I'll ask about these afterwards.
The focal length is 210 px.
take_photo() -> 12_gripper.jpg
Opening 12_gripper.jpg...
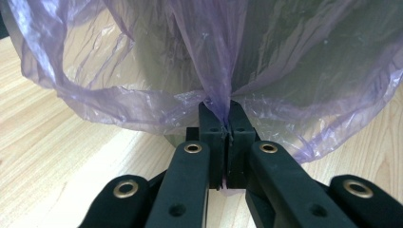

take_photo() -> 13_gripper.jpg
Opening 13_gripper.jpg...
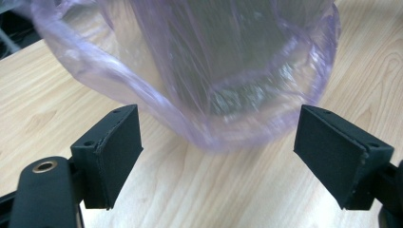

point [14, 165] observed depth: 0.21 m
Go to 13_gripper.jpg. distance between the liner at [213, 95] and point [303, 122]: 0.13 m
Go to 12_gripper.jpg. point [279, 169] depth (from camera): 0.06 m
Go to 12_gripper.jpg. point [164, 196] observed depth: 0.05 m
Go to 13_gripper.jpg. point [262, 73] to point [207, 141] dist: 0.10 m
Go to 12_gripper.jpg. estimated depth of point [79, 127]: 0.20 m
